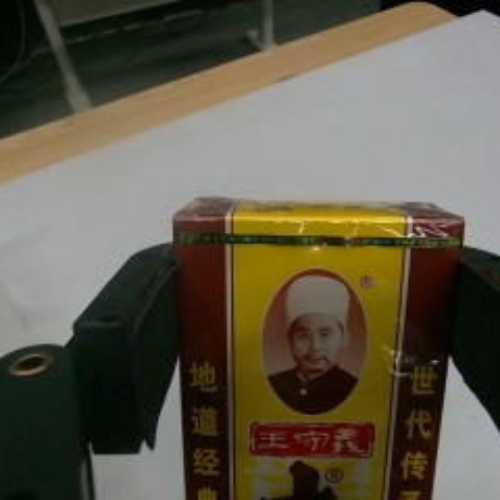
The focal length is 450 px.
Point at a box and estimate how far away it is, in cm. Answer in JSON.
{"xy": [315, 284], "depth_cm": 8.8}
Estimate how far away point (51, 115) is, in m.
1.474
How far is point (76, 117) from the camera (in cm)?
43.4
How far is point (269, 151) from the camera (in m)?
0.362
